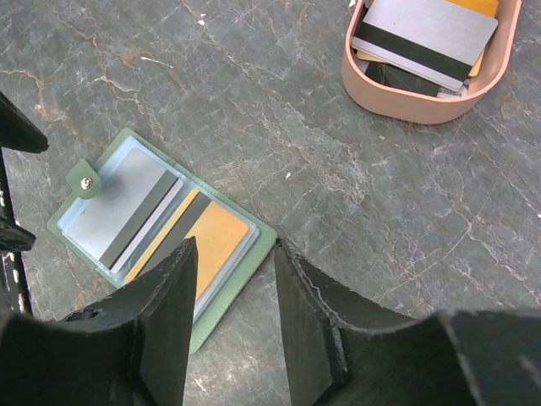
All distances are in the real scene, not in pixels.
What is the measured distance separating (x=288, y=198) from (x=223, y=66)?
0.418ft

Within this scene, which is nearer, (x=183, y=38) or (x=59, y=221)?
(x=59, y=221)

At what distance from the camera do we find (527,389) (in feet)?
0.10

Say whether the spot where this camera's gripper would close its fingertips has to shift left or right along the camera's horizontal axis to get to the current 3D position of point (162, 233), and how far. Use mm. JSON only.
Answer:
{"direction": "left", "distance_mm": 65}

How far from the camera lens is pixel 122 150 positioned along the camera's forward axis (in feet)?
0.93

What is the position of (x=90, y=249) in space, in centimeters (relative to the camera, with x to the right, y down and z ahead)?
(-13.7, 3.6, 26.5)

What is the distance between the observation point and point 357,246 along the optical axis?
0.860 feet

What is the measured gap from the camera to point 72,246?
0.906 ft

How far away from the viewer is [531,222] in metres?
0.26

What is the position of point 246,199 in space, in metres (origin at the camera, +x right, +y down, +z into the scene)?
(-0.019, -0.003, 0.276)

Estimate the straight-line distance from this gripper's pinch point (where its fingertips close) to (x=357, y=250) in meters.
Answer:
0.14

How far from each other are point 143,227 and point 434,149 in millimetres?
220

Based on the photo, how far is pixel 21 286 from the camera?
27.3 centimetres

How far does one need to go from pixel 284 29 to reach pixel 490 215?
0.698ft

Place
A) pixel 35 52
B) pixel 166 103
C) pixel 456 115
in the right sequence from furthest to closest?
pixel 35 52
pixel 166 103
pixel 456 115

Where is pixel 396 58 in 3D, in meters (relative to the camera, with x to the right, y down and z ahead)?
(0.093, -0.107, 0.279)

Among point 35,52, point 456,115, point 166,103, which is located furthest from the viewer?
point 35,52

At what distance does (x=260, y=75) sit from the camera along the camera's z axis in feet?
0.99

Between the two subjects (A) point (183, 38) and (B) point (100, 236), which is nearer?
(B) point (100, 236)

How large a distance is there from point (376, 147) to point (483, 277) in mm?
112

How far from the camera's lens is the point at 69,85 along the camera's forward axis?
314 millimetres

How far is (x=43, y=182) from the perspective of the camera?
0.963 feet

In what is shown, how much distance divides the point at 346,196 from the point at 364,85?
77 mm

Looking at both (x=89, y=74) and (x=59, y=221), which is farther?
(x=89, y=74)

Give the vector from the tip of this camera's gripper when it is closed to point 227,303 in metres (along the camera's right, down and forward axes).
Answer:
(-0.015, 0.052, 0.102)

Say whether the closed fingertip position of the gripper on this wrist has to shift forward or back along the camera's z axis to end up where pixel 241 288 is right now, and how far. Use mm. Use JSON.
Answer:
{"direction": "forward", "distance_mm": 105}

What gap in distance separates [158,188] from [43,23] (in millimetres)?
220
